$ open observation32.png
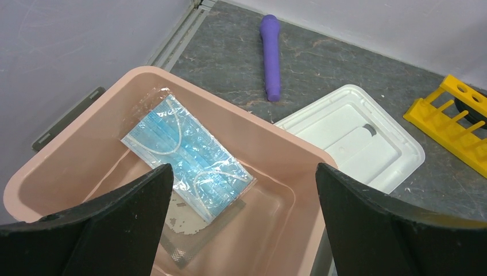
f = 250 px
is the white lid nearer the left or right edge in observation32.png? Right
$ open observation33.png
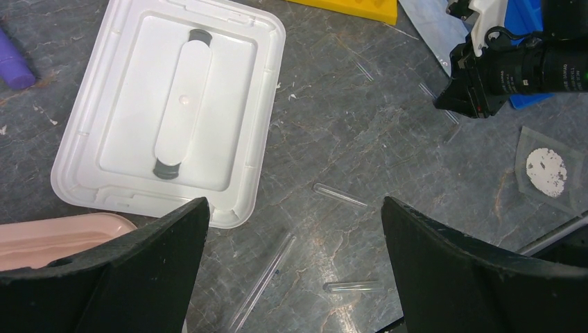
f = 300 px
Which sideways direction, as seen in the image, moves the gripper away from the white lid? Right
